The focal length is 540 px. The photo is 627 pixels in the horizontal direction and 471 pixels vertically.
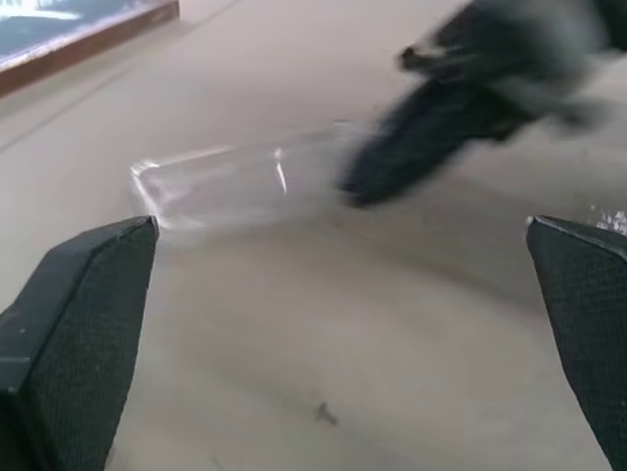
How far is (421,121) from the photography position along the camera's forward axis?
0.224m

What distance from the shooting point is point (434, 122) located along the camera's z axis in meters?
0.221

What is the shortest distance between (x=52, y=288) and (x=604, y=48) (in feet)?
0.686

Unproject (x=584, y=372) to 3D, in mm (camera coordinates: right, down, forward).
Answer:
(41, 21, 84)

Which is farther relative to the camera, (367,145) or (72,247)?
(367,145)

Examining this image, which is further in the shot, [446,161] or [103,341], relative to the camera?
[446,161]

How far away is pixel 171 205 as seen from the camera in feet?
0.836

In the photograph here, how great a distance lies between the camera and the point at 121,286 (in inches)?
3.23

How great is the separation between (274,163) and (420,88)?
0.300 ft

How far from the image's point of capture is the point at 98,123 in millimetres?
301

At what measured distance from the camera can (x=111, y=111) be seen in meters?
0.313

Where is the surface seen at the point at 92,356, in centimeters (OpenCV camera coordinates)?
(-2.9, 1.6, 7.1)

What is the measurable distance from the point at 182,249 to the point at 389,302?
9.2 centimetres

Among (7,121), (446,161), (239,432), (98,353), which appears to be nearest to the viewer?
(98,353)

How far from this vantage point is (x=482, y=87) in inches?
8.16

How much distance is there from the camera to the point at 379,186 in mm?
237

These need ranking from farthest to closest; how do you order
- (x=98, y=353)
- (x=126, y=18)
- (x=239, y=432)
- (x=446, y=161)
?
(x=126, y=18)
(x=446, y=161)
(x=239, y=432)
(x=98, y=353)

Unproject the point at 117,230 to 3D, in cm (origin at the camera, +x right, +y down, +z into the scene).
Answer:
(-3.1, -0.1, 8.4)

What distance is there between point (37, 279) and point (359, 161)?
0.185 m

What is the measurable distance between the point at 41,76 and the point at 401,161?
0.251 m

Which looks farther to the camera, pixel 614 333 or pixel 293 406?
pixel 293 406

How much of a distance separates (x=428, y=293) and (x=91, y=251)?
6.83 inches

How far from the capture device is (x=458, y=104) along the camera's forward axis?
0.705ft
